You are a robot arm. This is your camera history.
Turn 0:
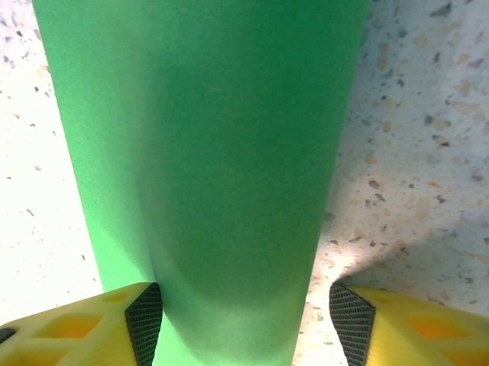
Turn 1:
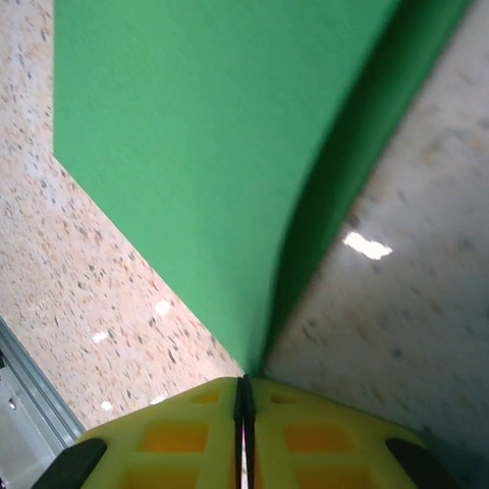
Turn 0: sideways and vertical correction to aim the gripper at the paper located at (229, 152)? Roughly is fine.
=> Left 0.00 m, up 0.05 m
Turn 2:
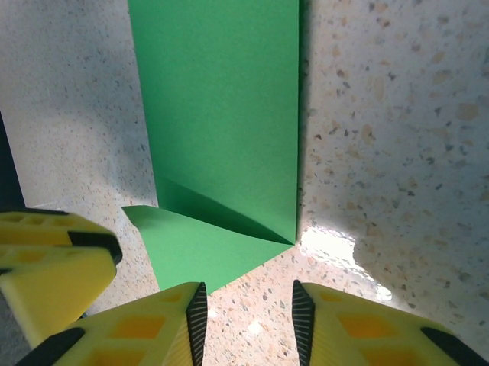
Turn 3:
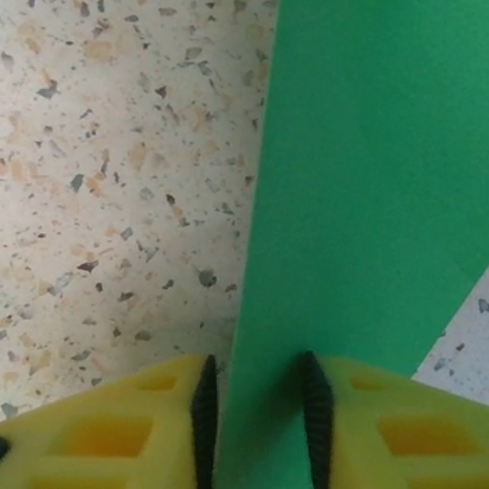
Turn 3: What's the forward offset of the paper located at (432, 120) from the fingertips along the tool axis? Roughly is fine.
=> 0.05 m
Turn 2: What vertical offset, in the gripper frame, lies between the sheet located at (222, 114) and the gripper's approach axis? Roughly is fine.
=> Up 0.04 m
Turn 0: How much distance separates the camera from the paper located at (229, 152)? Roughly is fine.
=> 0.07 m
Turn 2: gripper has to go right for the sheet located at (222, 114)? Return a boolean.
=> False
